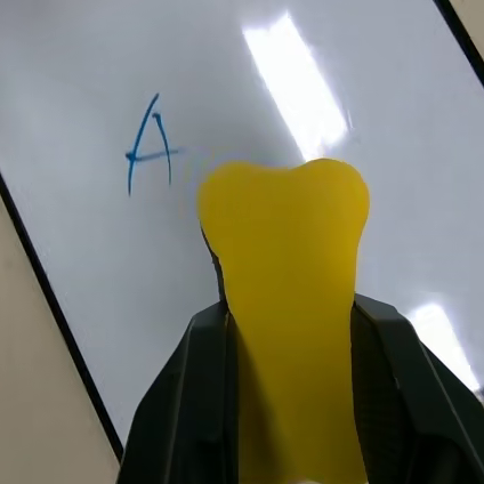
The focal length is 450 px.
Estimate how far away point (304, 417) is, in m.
0.088
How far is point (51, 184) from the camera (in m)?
0.213
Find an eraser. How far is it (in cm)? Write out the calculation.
Pixel: (283, 217)
Edges: (282, 168), (294, 483)
Span in the image = sqrt((294 - 282)^2 + (483 - 168)^2) = 315 px
True span: about 6.3 cm
Depth = focal length * true span / span in the image = 450 * 6.3 / 315 = 9.0 cm
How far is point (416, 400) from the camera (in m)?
0.065
